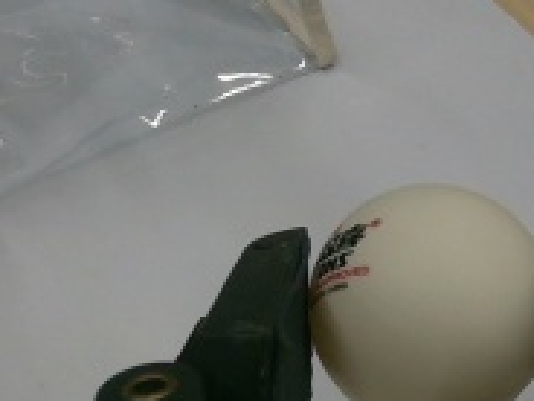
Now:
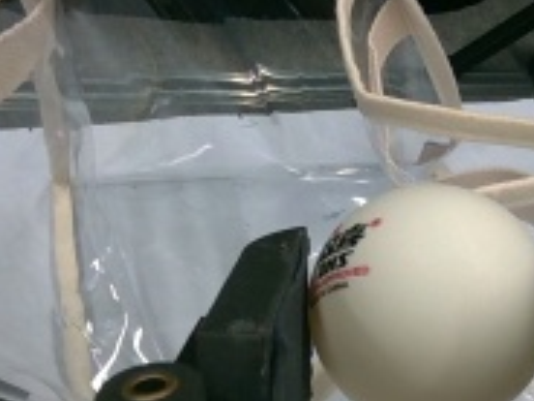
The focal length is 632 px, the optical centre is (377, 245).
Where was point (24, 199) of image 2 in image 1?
out of view
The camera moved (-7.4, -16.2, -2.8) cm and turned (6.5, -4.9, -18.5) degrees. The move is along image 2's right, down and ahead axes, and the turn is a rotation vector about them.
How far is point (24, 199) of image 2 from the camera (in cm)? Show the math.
Match in image 1: out of view, so can't triangulate
Depth ~ 35.1 cm
